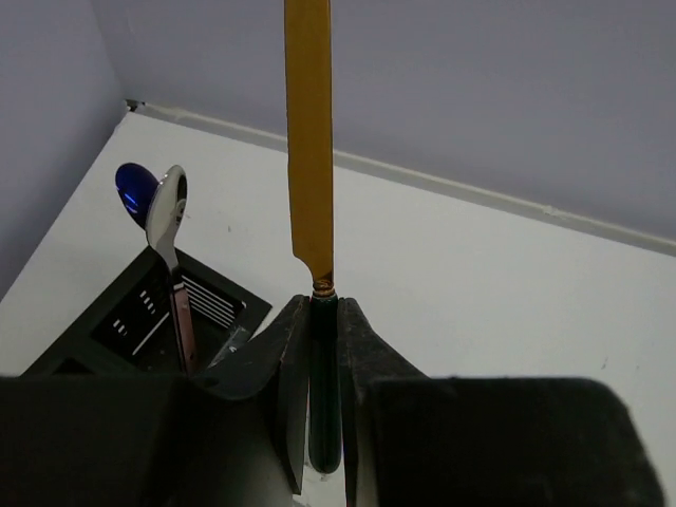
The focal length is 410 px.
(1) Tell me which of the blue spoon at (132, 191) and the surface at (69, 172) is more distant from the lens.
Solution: the surface at (69, 172)
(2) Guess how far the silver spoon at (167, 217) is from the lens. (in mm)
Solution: ~289 millimetres
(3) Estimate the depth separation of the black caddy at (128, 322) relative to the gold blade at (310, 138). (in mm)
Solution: ~202 millimetres
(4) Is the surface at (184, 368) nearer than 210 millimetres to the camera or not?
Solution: no
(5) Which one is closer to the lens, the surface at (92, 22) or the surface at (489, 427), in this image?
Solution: the surface at (489, 427)
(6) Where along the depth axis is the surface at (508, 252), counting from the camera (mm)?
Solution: ~535 millimetres
